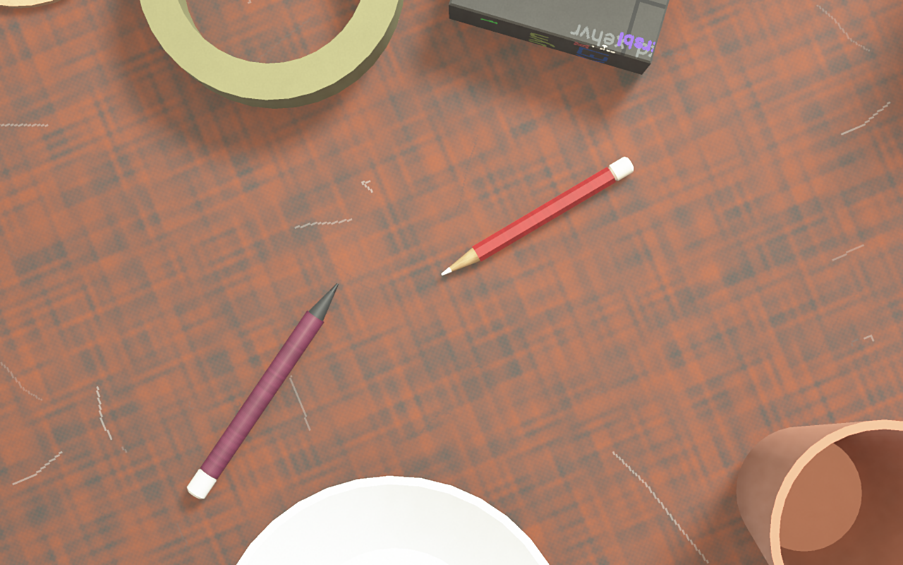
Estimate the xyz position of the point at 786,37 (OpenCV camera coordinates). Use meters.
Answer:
(0.136, -0.099, 0.563)

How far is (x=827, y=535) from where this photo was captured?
1.822 ft

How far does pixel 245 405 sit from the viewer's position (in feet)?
1.814

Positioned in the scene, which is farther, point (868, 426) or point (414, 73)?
point (414, 73)

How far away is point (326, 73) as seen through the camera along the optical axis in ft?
1.768

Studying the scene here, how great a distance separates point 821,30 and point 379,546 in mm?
274

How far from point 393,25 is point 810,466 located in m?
0.242

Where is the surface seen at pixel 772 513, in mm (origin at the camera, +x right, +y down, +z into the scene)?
(104, 75, 451)

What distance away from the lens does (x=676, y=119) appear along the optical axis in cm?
56.3

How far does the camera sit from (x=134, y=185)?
562mm

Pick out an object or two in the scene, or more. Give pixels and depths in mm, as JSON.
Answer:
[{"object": "pen", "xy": [260, 397], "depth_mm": 552}]

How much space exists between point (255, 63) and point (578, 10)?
12.7 cm

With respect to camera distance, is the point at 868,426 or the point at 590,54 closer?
the point at 868,426

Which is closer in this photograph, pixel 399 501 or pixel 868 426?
pixel 868 426

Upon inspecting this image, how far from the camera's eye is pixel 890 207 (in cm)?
56.2

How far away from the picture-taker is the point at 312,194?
56.2cm

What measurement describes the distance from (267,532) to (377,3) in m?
0.209

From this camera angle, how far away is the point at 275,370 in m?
0.552
